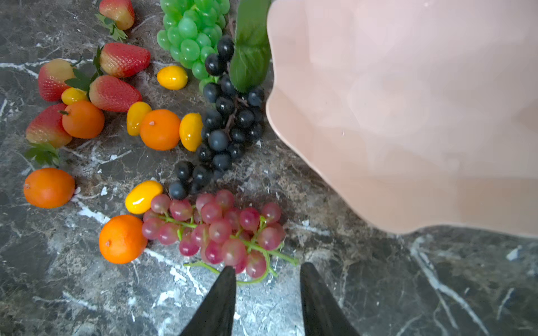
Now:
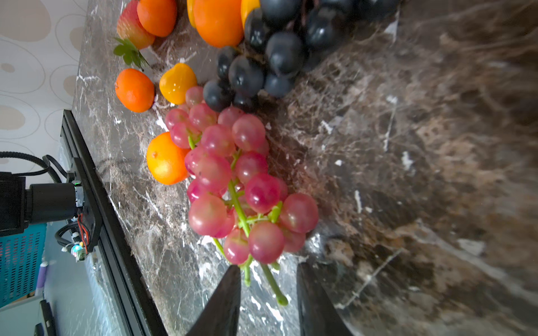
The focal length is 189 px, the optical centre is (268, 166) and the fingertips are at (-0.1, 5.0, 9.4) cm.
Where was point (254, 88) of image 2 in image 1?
[208, 179]
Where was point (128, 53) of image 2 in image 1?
[40, 154]
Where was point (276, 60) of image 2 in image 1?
[220, 165]
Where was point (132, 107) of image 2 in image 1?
[48, 204]
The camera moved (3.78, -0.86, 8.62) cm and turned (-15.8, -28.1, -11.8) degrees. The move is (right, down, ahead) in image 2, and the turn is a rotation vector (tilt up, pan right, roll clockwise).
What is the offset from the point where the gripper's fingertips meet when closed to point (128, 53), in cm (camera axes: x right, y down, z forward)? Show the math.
Match in image 1: (40, 154)
Lens distortion: small
With the camera's turn undone = (40, 154) rotated by (15.8, 28.1, 11.8) degrees = (192, 84)
Disparity in x = 192 - 128 = 64 px
Pixels from centre = 192 - 268 = -76 px
Depth = (focal length * move right - pixels from centre * move ahead) / disparity = (189 * 3.78 - (-76) * 8.62) / 64 = (714.42 - (-655.12)) / 64 = 1369.54 / 64 = 21.4 cm
Right of the camera: about -16.0 cm
Down from the camera: about -12.1 cm
Offset = (right, down, depth) - fingertips = (-16.0, -12.1, 21.4) - (-0.1, 5.0, 9.4) = (-15.9, -17.1, 12.0) cm
Between the fingers? no
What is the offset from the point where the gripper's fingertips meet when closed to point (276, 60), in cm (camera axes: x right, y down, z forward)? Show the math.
Match in image 1: (220, 165)
Lens distortion: small, but non-square pixels can throw off triangulation
Estimated depth: about 8.2 cm
Right of the camera: about 0.3 cm
Down from the camera: about -4.3 cm
Offset = (right, down, depth) - fingertips = (0.3, -4.3, 8.2) - (-0.1, 5.0, 9.4) = (0.4, -9.3, -1.2) cm
Between the fingers? no
